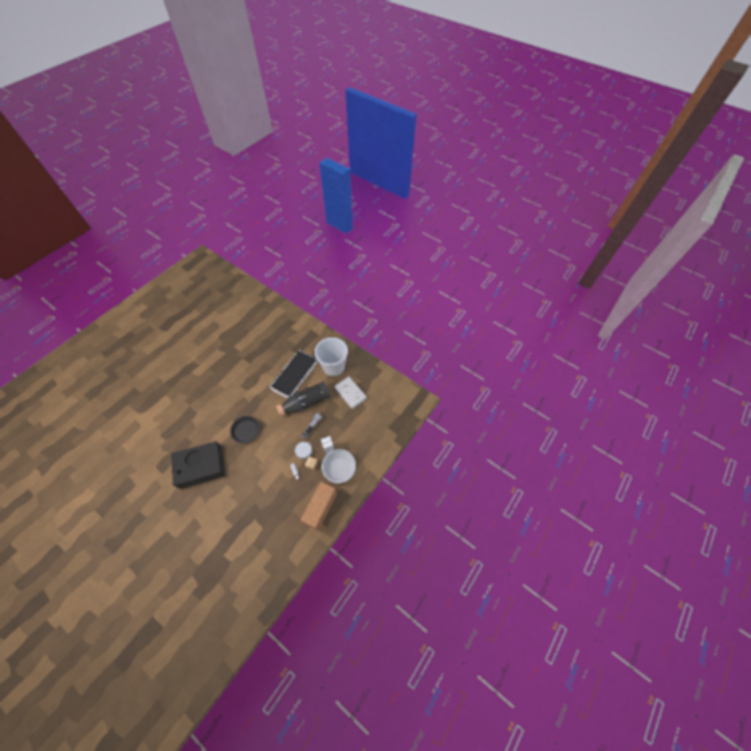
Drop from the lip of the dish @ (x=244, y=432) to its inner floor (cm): 1.3
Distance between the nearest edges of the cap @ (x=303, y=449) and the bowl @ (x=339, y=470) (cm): 4.2
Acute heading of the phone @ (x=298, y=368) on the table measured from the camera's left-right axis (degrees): 61
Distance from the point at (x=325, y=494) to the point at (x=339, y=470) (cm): 8.9
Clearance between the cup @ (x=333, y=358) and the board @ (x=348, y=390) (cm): 2.7
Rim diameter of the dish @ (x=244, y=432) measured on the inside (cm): 7.1
